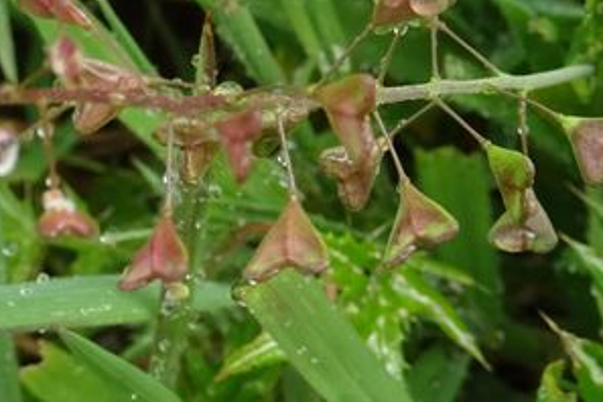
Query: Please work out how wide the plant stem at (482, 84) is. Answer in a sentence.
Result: The real-world width of the plant stem at (482, 84) is close to 0.1 centimetres.
